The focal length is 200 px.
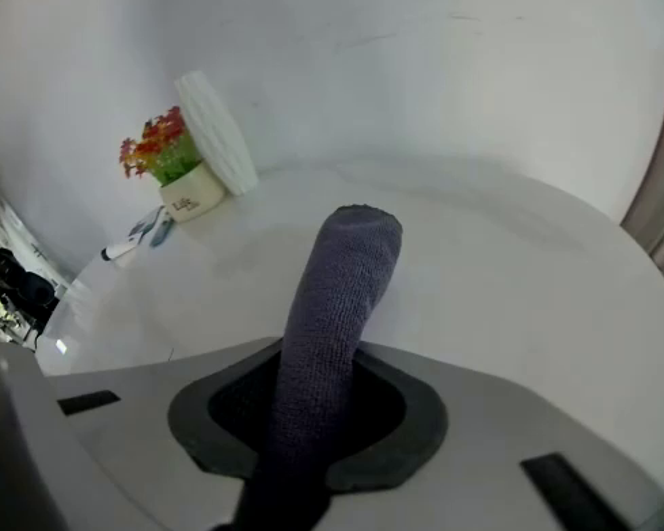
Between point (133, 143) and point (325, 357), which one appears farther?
point (133, 143)

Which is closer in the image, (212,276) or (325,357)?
(325,357)

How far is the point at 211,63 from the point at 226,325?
15.34 inches

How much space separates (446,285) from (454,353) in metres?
0.050

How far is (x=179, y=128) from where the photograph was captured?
0.231 metres

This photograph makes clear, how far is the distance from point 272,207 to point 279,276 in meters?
0.128

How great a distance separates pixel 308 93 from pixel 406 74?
15.0cm

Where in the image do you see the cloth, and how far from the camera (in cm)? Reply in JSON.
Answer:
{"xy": [337, 292], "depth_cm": 9.3}

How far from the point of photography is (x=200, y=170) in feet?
0.947

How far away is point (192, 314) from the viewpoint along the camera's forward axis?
0.610ft

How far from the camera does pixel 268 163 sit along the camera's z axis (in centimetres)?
34.7

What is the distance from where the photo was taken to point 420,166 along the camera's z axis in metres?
0.252

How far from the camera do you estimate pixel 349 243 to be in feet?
0.344

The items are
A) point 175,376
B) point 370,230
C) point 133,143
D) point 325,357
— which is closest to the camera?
point 325,357

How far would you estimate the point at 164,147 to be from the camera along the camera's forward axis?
0.228 meters

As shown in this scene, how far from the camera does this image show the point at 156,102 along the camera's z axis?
24.0 cm

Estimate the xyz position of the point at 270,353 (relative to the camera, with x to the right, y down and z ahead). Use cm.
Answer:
(-2.6, 3.9, 8.5)

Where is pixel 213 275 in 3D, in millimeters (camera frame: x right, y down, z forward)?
(-135, 13, 215)
